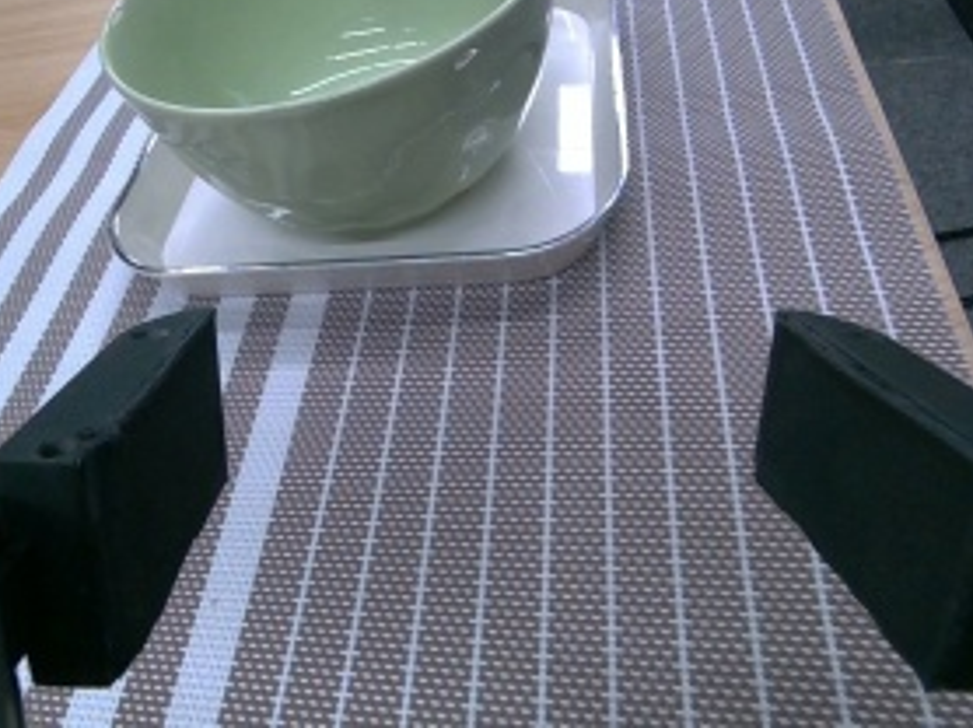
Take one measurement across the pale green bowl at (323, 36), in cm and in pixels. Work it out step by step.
Actual size ≈ 11.1 cm
Edge pixels: (103, 59), (540, 59)
Size in pixels = 540 - 103 = 437 px
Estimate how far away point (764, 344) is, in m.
0.177
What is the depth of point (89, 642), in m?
0.069
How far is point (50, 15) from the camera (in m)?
0.385
